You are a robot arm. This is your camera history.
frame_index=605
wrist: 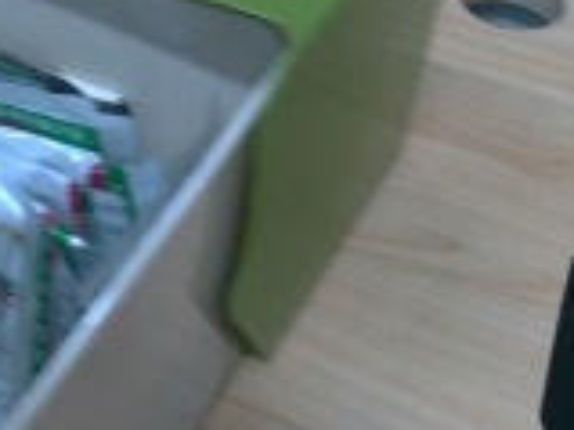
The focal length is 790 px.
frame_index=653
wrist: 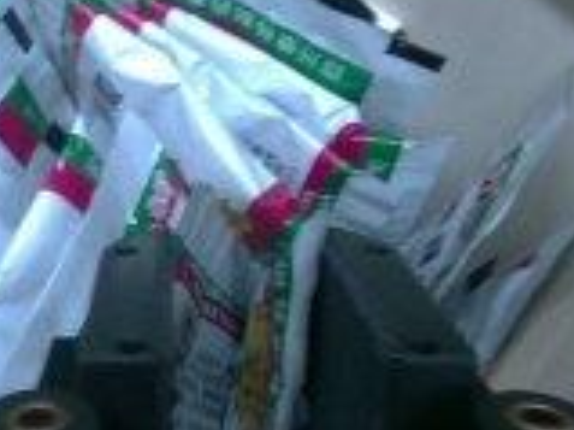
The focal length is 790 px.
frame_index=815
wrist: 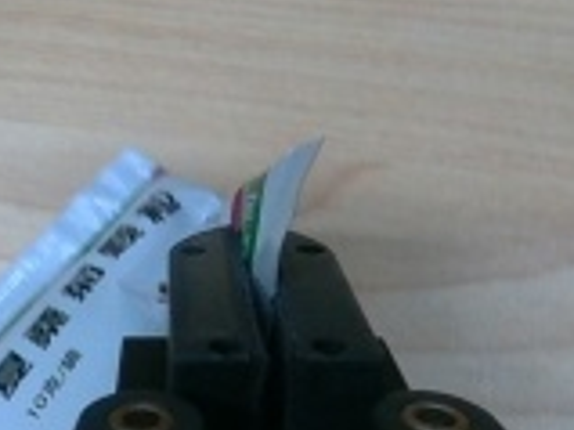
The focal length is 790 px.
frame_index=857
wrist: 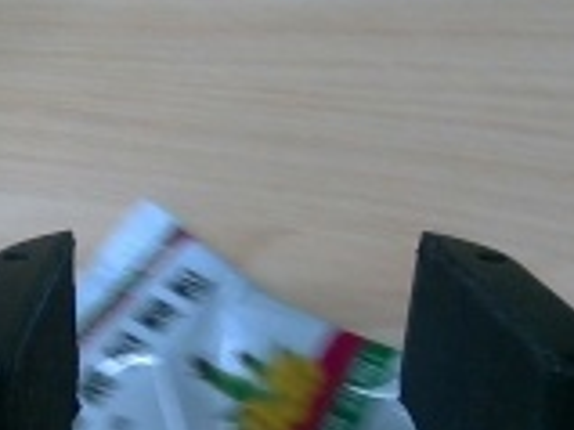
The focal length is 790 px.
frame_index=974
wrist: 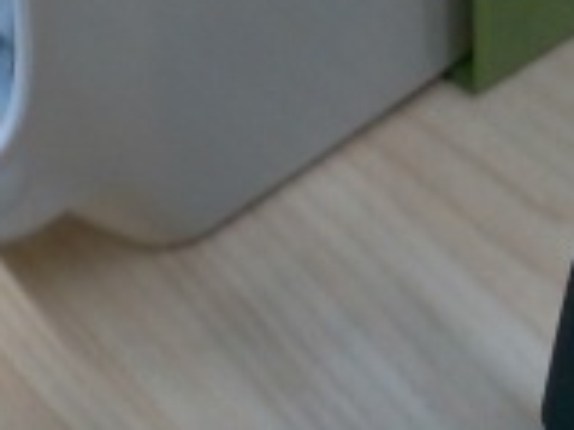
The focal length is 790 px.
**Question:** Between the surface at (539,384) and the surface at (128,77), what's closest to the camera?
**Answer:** The surface at (128,77).

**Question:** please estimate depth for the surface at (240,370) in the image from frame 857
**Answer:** 5.7 inches.

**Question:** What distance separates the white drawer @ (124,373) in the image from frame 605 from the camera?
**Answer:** 6.1 inches.

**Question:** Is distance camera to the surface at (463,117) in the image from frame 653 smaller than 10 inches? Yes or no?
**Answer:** Yes.

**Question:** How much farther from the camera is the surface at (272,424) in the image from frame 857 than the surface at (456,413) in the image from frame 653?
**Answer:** 2.5 inches.

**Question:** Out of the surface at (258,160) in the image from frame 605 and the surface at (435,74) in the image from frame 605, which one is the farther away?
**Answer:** The surface at (435,74) in the image from frame 605.

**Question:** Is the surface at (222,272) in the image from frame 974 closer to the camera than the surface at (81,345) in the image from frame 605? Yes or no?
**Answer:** No.

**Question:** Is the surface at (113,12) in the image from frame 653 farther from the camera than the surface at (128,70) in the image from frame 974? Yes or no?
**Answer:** Yes.

